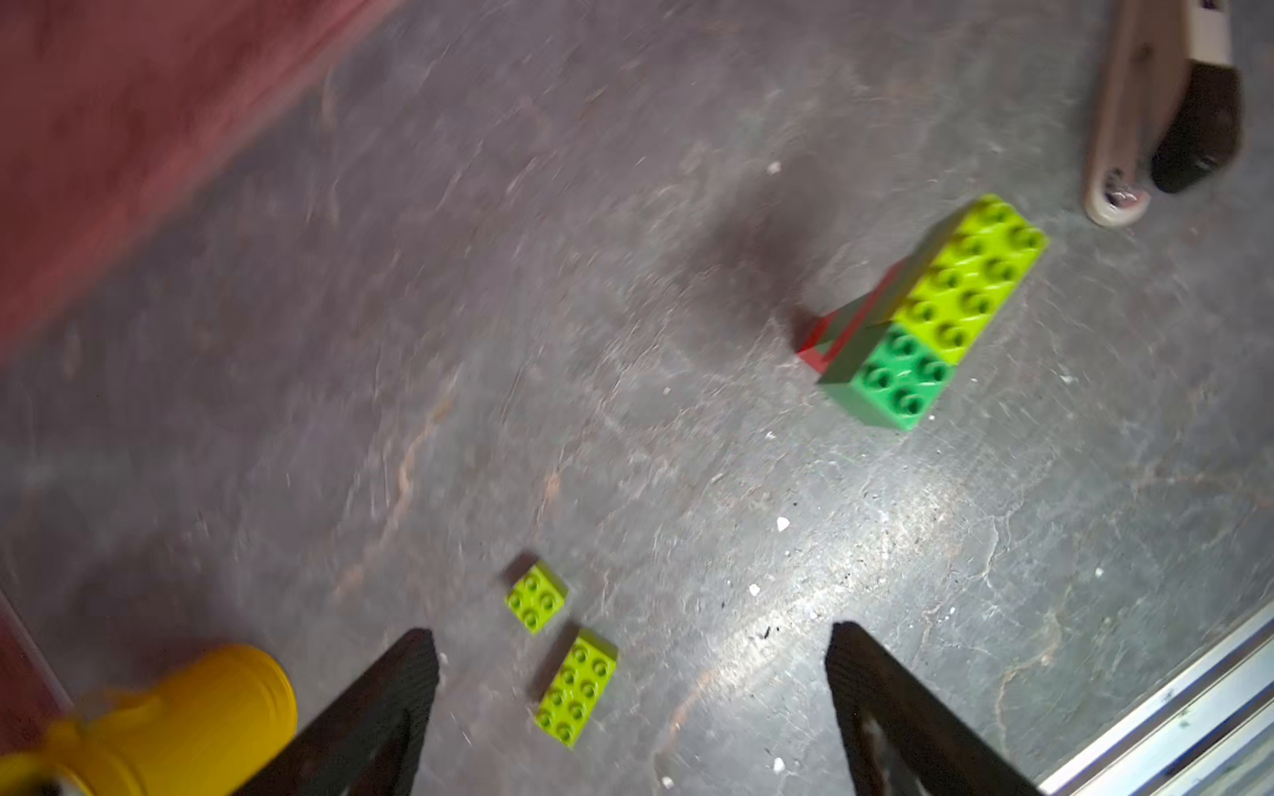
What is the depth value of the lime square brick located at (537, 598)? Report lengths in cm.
It's roughly 30.9 centimetres from the lens.
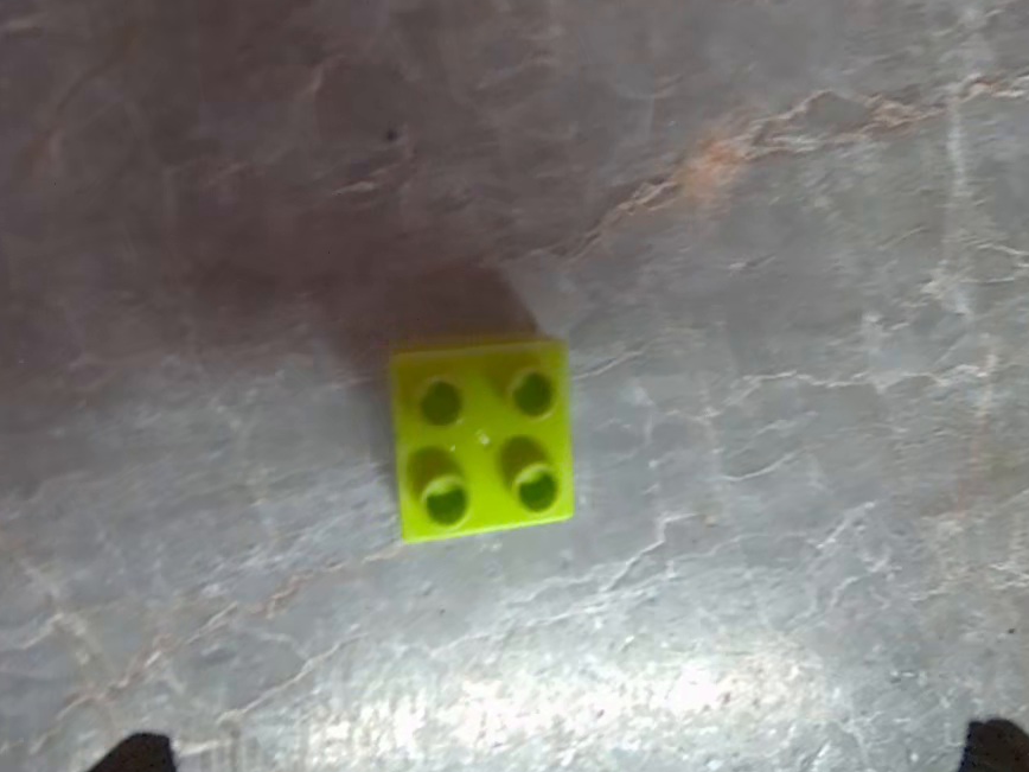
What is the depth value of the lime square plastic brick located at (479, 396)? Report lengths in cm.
It's roughly 14.0 centimetres from the lens.
